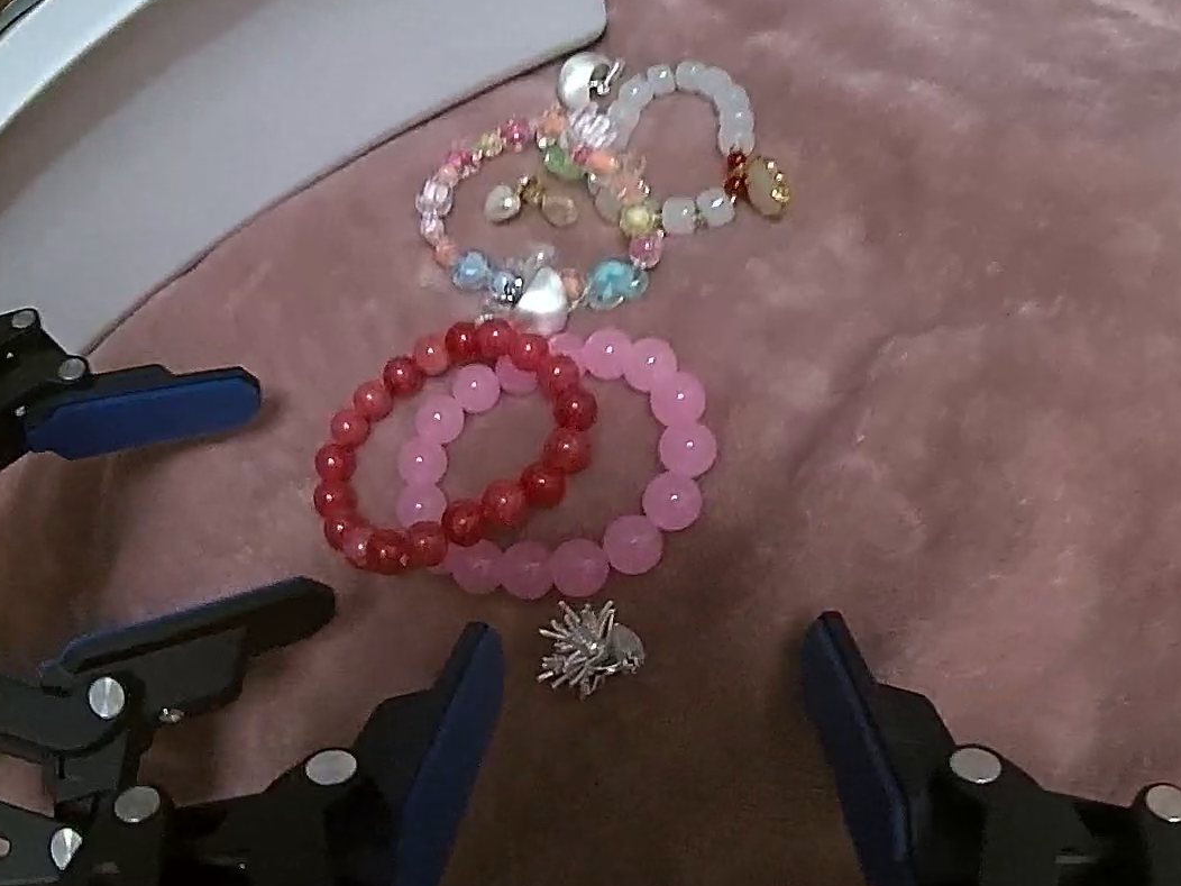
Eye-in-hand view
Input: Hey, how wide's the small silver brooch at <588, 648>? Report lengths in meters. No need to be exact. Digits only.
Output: 0.02
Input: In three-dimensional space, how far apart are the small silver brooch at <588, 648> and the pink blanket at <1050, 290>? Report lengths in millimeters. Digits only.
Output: 134
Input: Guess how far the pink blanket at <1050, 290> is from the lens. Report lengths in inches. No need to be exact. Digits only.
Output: 6
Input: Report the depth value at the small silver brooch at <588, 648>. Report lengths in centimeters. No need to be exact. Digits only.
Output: 13
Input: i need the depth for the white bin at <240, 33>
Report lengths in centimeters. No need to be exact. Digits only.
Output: 15
